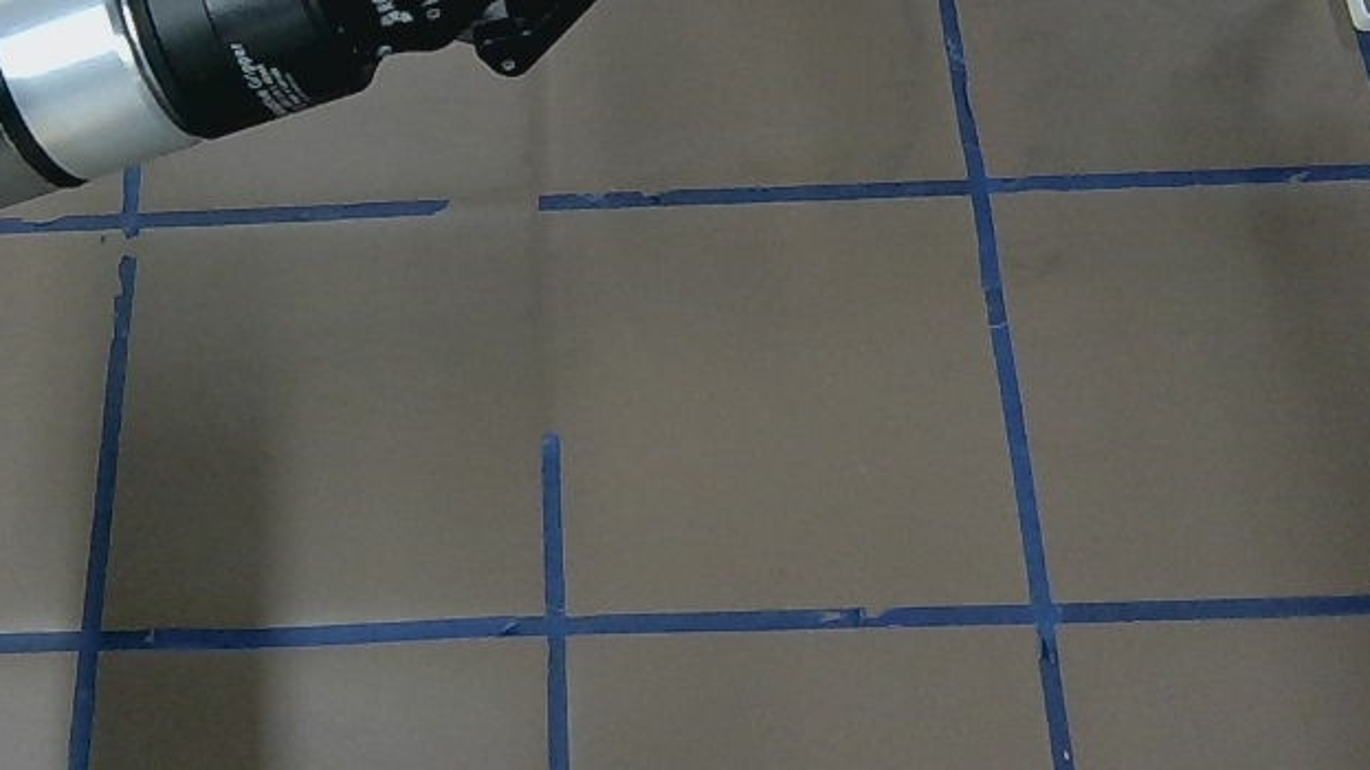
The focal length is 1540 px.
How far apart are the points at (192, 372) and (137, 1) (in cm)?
42.4
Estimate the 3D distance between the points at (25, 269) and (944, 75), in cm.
54.7
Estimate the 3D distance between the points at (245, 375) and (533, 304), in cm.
16.4
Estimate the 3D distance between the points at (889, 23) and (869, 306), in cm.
18.3
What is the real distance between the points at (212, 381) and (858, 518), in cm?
35.6
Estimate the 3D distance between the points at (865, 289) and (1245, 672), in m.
0.267
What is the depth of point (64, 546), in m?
0.817
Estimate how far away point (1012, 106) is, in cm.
89.7
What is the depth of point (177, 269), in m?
0.878
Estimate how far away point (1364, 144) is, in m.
0.869
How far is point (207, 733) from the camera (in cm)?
77.3
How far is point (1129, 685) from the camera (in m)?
0.760
